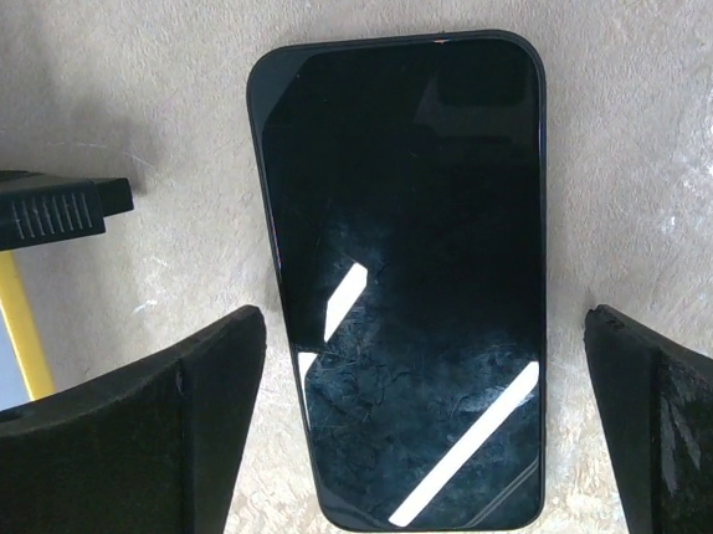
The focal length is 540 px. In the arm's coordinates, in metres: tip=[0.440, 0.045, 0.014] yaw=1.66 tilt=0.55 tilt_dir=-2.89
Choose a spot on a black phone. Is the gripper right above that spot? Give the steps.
Black phone: pixel (396, 119)
Where the gripper would land: (425, 316)
Gap right in the image ~ -0.007 m
Gap up in the image ~ 0.053 m
Image right, in the arm's axes = (cos(yaw), sin(yaw)) = (cos(1.66), sin(1.66)) = (-0.089, 0.996)
Image up, in the arm's axes = (-sin(yaw), cos(yaw)) = (-0.996, -0.089)
Move = gap right * image right + gap up * image up = -0.007 * (-0.089, 0.996) + 0.053 * (-0.996, -0.089) = (-0.052, -0.012) m
New position = tip + move = (0.440, 0.045) + (-0.052, -0.012) = (0.388, 0.033) m
Length of the move = sqrt((-0.052)**2 + (-0.012)**2) = 0.053 m
Lined up (within 0.02 m)? 0.053 >= 0.02, so no
